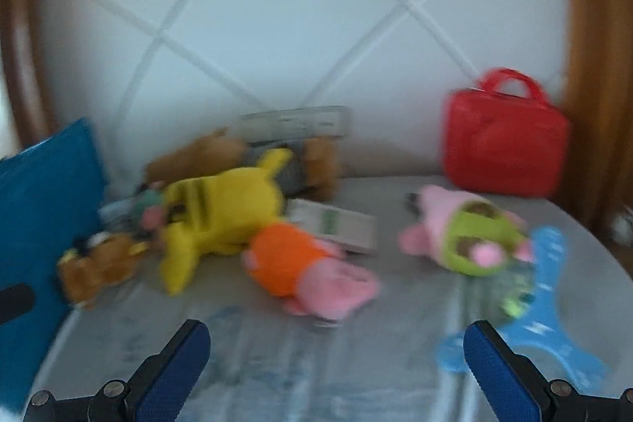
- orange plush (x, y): (289, 266)
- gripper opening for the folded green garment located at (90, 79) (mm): can't see any folded green garment
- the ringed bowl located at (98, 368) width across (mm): not in view
